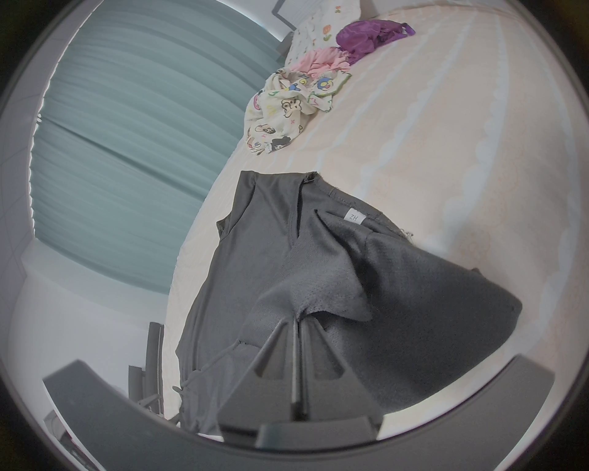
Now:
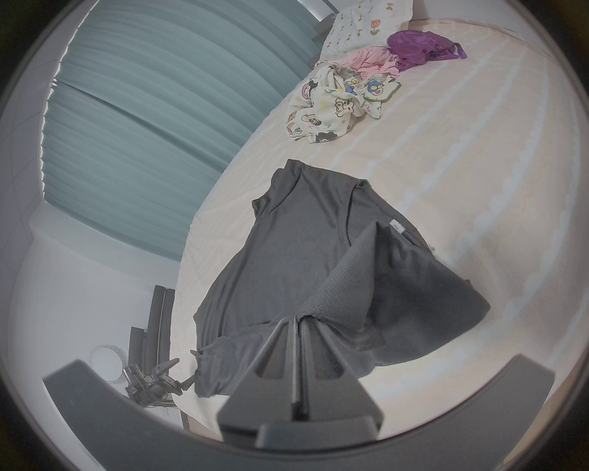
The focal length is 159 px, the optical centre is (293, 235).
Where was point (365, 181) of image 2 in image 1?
[315, 173]
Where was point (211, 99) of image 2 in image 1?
[187, 130]
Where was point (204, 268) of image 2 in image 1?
[184, 299]
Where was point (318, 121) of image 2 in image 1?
[273, 129]
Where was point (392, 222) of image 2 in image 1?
[349, 212]
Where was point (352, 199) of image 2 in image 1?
[302, 196]
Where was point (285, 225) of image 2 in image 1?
[242, 242]
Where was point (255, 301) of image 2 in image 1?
[218, 331]
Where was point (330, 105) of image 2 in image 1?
[277, 108]
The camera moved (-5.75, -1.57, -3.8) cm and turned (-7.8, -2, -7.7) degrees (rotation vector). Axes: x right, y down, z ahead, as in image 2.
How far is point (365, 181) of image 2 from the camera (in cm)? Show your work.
Same point in image 1: (315, 173)
Lens distortion: too large to triangulate
Depth ≈ 20.2 cm
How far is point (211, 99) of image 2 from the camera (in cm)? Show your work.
Same point in image 1: (187, 130)
Lens distortion: too large to triangulate
Depth ≈ 95.3 cm
